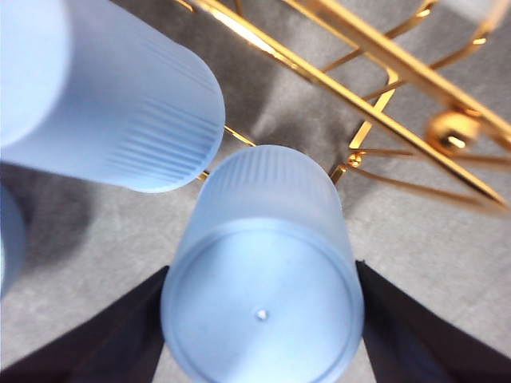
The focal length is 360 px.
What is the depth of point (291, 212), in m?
0.101
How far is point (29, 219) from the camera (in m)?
0.252
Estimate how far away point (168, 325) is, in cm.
10.0
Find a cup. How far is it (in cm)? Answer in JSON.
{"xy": [263, 303], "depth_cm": 10.1}
